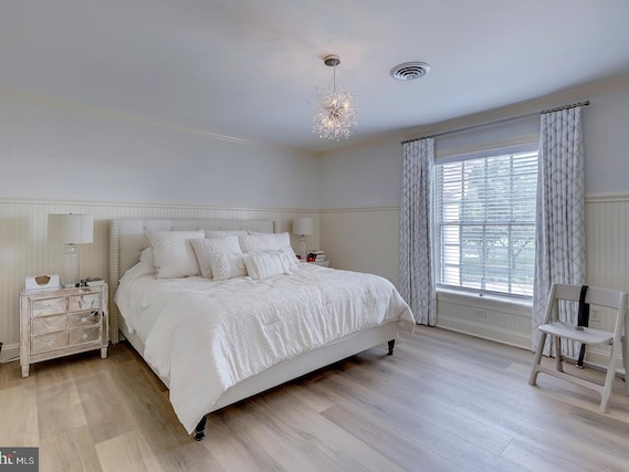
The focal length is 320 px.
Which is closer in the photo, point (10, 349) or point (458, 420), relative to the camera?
point (458, 420)

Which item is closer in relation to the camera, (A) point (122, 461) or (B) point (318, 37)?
(A) point (122, 461)

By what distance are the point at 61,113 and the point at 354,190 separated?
3596 mm

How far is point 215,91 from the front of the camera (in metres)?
2.89

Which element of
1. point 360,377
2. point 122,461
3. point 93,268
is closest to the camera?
point 122,461

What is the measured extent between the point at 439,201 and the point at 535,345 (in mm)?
1851

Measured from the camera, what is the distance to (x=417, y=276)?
407 centimetres

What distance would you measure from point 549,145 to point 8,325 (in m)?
5.33

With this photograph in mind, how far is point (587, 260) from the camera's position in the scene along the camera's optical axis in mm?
2935

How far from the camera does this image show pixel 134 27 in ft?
6.43

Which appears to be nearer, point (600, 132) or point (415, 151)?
point (600, 132)

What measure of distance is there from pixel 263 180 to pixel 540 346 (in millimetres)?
3778

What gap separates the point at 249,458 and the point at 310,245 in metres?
3.81

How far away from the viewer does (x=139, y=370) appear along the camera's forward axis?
2.77 meters

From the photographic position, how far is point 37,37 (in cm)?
206

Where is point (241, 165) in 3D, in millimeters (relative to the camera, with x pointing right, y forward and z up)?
(-1019, 4494, 992)

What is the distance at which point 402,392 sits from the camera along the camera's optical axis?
2.43 meters

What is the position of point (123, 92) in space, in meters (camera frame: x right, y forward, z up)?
(-1.73, 2.91, 1.30)

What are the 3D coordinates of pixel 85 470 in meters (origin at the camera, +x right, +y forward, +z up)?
(-1.16, 1.64, -1.19)

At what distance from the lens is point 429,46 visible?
2189mm

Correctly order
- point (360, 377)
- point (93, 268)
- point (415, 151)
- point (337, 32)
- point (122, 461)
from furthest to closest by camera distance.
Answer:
point (415, 151)
point (93, 268)
point (360, 377)
point (337, 32)
point (122, 461)

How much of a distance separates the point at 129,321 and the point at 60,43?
214 cm

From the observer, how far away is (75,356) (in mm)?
3070
